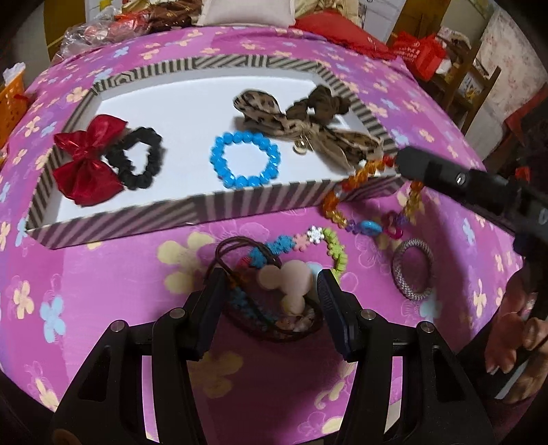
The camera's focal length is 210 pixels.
which farther point 350,223 vs point 266,259 = point 350,223
point 344,208 or point 226,224 in front = point 226,224
point 184,228 camera range = 5 in
